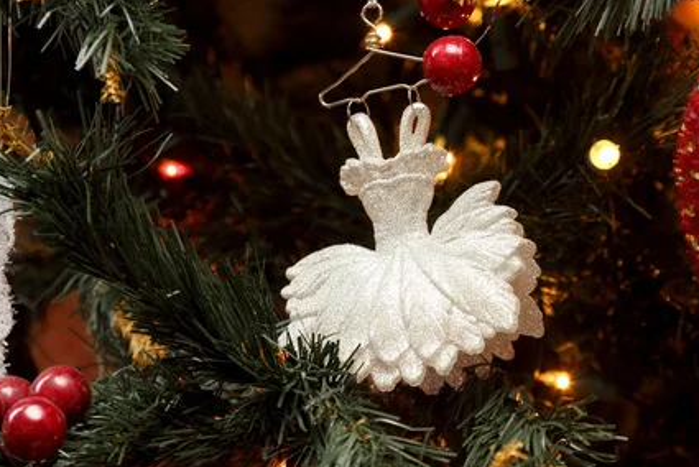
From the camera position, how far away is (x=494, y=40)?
72 centimetres

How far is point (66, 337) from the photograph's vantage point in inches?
30.5

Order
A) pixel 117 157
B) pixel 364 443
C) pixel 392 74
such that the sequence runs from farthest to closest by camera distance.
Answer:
pixel 392 74 > pixel 117 157 > pixel 364 443

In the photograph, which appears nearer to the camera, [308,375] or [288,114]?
[308,375]

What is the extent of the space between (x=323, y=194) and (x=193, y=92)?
0.38 feet

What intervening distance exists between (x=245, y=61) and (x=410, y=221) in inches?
12.3

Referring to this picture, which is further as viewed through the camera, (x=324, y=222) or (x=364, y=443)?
(x=324, y=222)

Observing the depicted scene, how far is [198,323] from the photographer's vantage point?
0.45 metres

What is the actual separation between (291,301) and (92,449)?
11 centimetres

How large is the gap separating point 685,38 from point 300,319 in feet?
1.10

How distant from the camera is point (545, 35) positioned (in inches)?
27.9

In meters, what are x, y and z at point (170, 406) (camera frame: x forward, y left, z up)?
(0.47, 0.08, -0.08)

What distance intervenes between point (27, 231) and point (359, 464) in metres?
0.47

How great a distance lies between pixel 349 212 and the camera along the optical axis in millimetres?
685

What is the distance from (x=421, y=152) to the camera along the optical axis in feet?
1.63

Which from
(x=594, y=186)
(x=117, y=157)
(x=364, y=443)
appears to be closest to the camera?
(x=364, y=443)

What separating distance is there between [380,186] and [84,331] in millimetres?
364

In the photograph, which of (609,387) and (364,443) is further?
(609,387)

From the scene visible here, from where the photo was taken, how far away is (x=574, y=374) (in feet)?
2.33

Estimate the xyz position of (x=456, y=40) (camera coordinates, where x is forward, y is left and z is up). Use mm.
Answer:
(490, -51, 93)

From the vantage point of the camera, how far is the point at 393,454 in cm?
40

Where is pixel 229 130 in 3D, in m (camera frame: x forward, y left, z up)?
(0.72, 0.08, 0.07)

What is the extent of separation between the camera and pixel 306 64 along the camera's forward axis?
76 cm
